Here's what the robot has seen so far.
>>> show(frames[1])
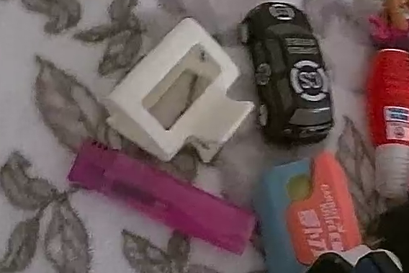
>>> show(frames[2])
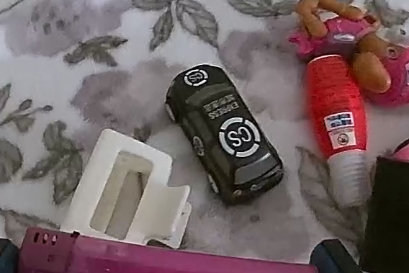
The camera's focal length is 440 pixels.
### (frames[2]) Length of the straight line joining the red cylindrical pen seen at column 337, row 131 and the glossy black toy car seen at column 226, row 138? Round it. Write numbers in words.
six centimetres

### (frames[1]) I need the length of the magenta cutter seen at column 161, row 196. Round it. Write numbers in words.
eight centimetres

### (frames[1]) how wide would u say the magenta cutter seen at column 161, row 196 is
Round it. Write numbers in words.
two centimetres

